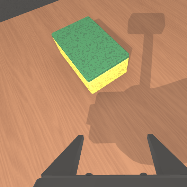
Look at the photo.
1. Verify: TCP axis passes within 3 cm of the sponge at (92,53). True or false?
false
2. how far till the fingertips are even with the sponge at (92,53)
3.2 in from the fingertips.
